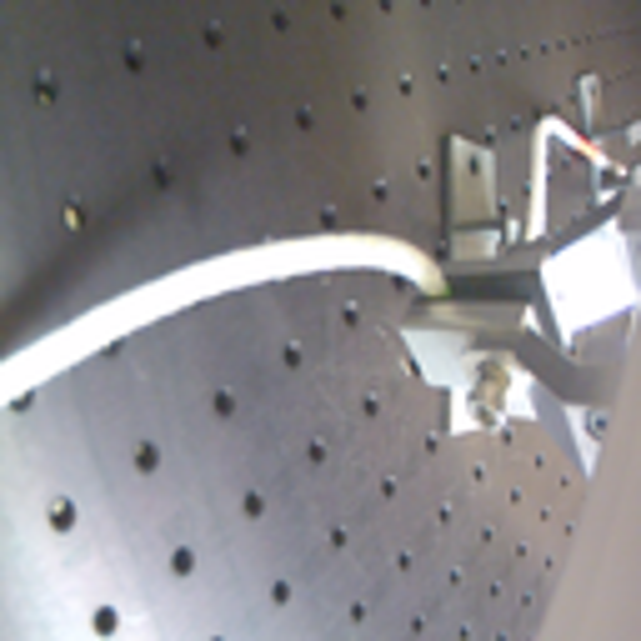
Could you estimate how far pixel (x=52, y=398) is from the camera? Answer: 11 cm
what is distance between pixel (x=122, y=338) and pixel (x=282, y=132) Answer: 7 cm
Report the depth value at pixel (x=172, y=453). Answer: 13 cm
depth from camera for pixel (x=122, y=338) Answer: 13 cm
Depth estimate for pixel (x=62, y=438), please. Answer: 12 cm
What is the depth value of pixel (x=32, y=162)? Answer: 11 cm
Length of the straight line joining pixel (x=172, y=453) and pixel (x=62, y=438)? Answer: 3 cm
Depth reading at pixel (x=282, y=132)? Answer: 15 cm
